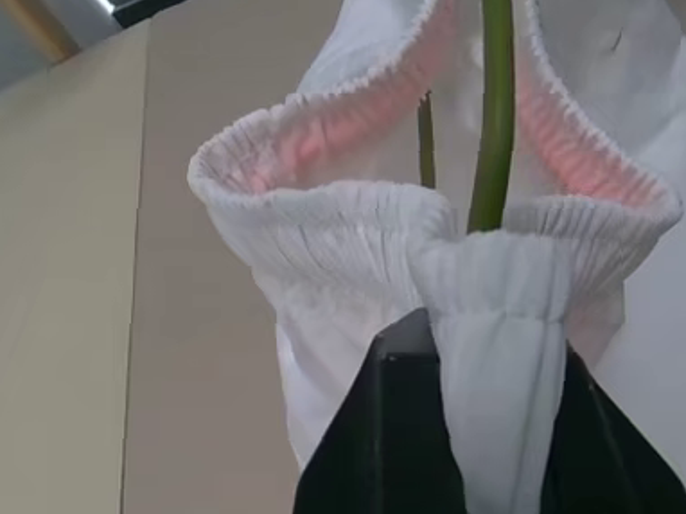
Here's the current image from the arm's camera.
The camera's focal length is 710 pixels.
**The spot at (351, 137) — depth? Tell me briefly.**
Along the camera's viewing axis, the spot at (351, 137) is 13.8 cm out.

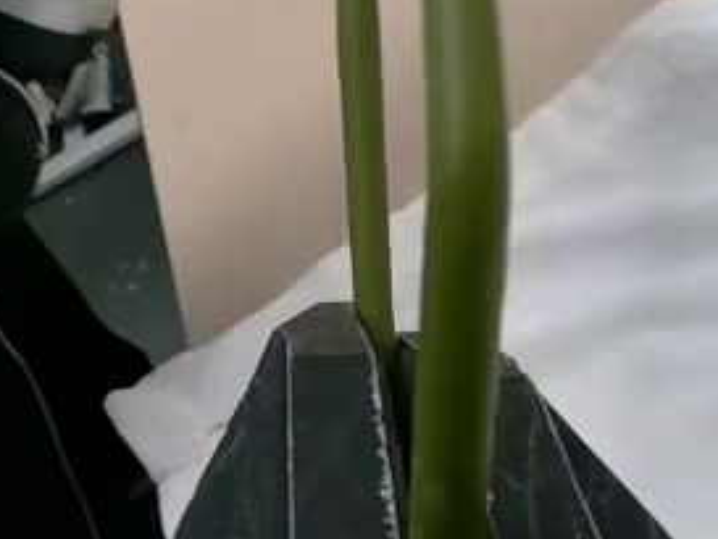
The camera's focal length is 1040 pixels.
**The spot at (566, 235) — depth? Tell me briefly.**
Along the camera's viewing axis, the spot at (566, 235) is 32.1 cm out.

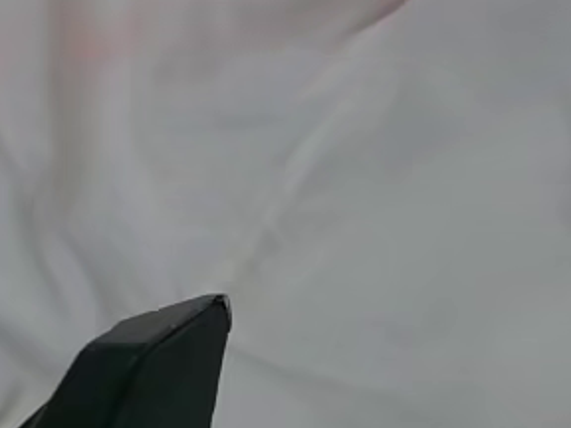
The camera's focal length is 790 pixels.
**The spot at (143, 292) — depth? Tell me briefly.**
Along the camera's viewing axis, the spot at (143, 292) is 20.3 cm out.

